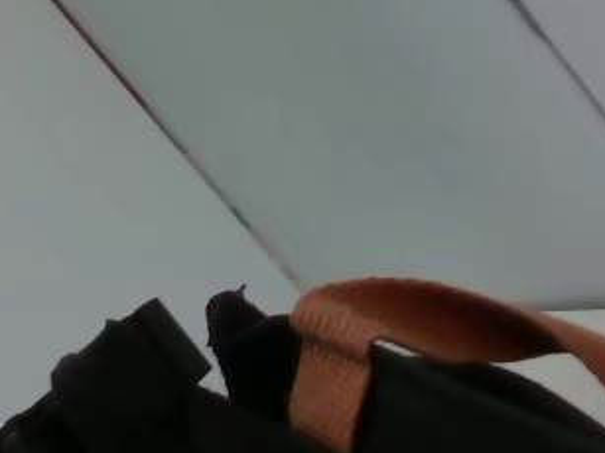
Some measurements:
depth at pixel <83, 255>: 89.4 centimetres
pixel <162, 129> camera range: 93.0 centimetres
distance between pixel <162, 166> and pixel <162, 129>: 3.0 centimetres
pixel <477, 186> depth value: 70.0 centimetres
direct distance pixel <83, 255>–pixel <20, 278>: 5.1 centimetres
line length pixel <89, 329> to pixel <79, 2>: 24.6 centimetres
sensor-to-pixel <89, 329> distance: 89.1 centimetres
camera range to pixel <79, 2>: 87.7 centimetres
